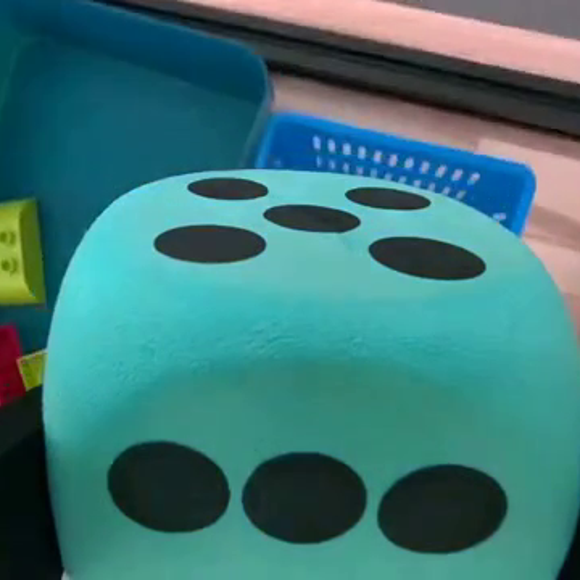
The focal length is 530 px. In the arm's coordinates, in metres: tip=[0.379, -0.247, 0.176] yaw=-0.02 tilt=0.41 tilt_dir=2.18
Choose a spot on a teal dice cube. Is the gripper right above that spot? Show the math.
Teal dice cube: pixel (318, 400)
Where the gripper would land: (292, 380)
Error right in the picture: about 0.010 m
Error up in the picture: about 0.007 m (measured parallel to the ground, though from here the point appears below the landing spot)
Picture right, in the arm's axes = (cos(yaw), sin(yaw)) = (cos(-0.02), sin(-0.02)) = (1.000, -0.020)
Picture up, in the arm's axes = (-sin(yaw), cos(yaw)) = (0.020, 1.000)
Move = error right * picture right + error up * picture up = 0.010 * (1.000, -0.020) + 0.007 * (0.020, 1.000) = (0.010, 0.007) m
Target = tip + move = (0.379, -0.247) + (0.010, 0.007) = (0.389, -0.240) m
Distance to move = sqrt(0.010^2 + 0.007^2) = 0.012 m
Lined up (within 0.02 m)? 0.012 < 0.02, so yes
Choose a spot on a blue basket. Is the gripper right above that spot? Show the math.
Blue basket: pixel (311, 144)
Where the gripper would land: (292, 380)
Error right in the picture: about -0.014 m (measured parallel to the ground, though from here the point appears right of the landing spot)
Error up in the picture: about 0.083 m
Picture right, in the arm's axes = (cos(yaw), sin(yaw)) = (cos(-0.02), sin(-0.02)) = (1.000, -0.020)
Picture up, in the arm's axes = (-sin(yaw), cos(yaw)) = (0.020, 1.000)
Move = error right * picture right + error up * picture up = -0.014 * (1.000, -0.020) + 0.083 * (0.020, 1.000) = (-0.012, 0.083) m
Target = tip + move = (0.379, -0.247) + (-0.012, 0.083) = (0.367, -0.164) m
Distance to move = sqrt((-0.012)^2 + 0.083^2) = 0.084 m
Lined up (within 0.02 m)? 0.084 >= 0.02, so no
